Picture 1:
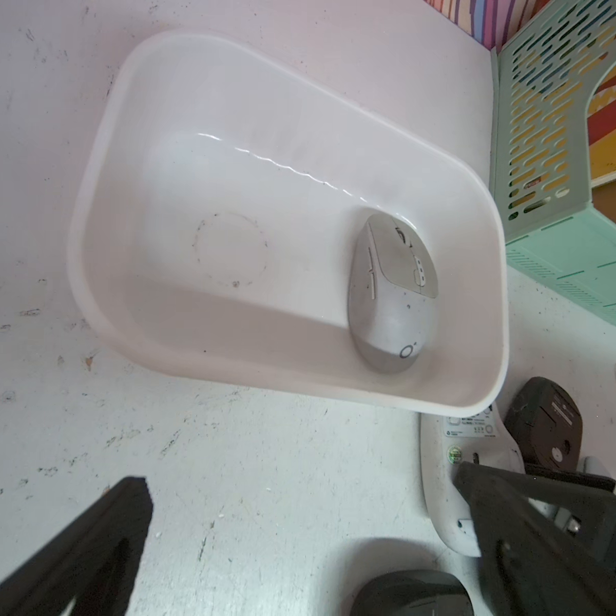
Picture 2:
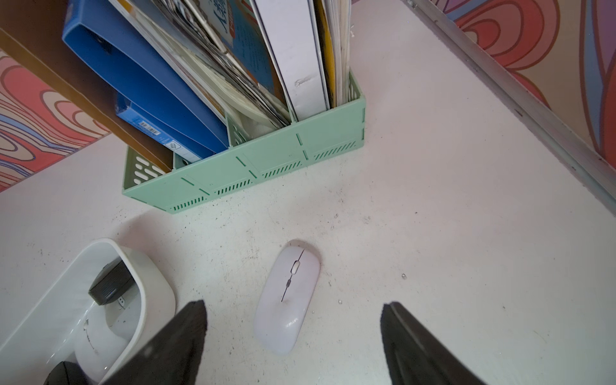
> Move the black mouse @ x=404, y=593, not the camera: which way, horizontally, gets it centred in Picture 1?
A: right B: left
B
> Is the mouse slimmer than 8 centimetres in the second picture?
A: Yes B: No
A
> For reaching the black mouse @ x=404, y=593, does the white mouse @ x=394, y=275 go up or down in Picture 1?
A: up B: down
B
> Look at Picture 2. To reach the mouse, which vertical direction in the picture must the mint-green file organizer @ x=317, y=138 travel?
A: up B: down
B
